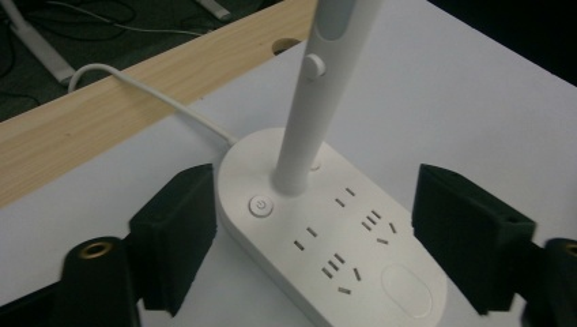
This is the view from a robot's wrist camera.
Which is the more faraway one, the spot at pixel x=136, y=258 or the spot at pixel x=359, y=180?
the spot at pixel x=359, y=180
Which lies at the greater depth: the spot at pixel x=515, y=267 or the spot at pixel x=261, y=96?
the spot at pixel x=261, y=96
Estimate the camera's range to the spot at pixel x=268, y=297. (in cm)
20.1 cm
